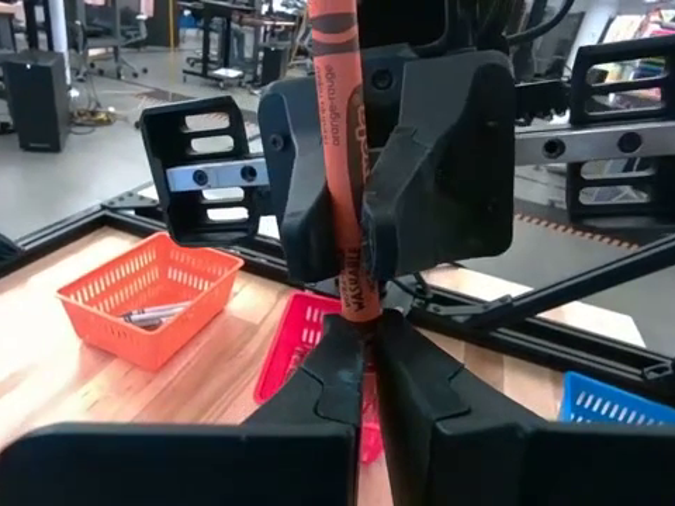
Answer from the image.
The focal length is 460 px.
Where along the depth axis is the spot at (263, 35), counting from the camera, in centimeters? 556.3 cm, roughly.
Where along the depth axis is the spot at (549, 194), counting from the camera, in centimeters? 382.0 cm, roughly.
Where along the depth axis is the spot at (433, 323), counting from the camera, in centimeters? 53.1 cm, roughly.
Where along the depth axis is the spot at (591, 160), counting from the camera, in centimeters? 14.0 cm, roughly.
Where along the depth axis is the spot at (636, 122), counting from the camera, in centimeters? 13.8 cm, roughly.
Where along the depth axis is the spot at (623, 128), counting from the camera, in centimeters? 13.5 cm, roughly.
